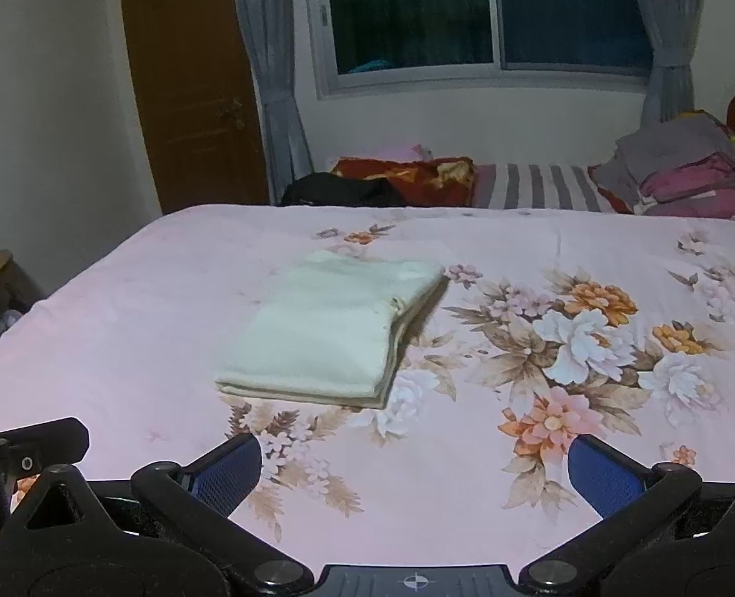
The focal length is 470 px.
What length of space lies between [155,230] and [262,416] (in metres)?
0.667

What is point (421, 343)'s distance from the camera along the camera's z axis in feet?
1.619

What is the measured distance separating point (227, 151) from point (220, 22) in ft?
2.302

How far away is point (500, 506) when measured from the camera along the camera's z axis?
0.301 meters

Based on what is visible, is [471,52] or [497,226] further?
[471,52]

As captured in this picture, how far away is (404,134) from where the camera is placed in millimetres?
2111

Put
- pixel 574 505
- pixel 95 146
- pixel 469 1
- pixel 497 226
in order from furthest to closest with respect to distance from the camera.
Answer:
pixel 95 146 > pixel 469 1 > pixel 497 226 > pixel 574 505

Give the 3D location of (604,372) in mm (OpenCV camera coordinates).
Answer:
(231, 71, 408)

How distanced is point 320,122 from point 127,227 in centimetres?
130.0

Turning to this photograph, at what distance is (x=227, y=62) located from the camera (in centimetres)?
205.9

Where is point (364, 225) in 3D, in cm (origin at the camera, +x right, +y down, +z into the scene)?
(-0.6, -12.7, 80.0)

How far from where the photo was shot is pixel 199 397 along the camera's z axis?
451 mm

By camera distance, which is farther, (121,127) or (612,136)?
(121,127)

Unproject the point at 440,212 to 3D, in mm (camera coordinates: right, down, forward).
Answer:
(132, -158, 832)

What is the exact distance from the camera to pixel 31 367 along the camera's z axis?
518 millimetres

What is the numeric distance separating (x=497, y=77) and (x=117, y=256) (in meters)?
1.788

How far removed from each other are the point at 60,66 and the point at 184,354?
2.328m

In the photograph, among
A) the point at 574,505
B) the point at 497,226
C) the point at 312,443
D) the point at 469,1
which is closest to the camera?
the point at 574,505

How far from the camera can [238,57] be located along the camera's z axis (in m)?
2.033

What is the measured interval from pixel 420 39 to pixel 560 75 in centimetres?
66.8

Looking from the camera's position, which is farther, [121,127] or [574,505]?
[121,127]

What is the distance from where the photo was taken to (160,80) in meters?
2.187

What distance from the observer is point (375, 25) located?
6.405ft
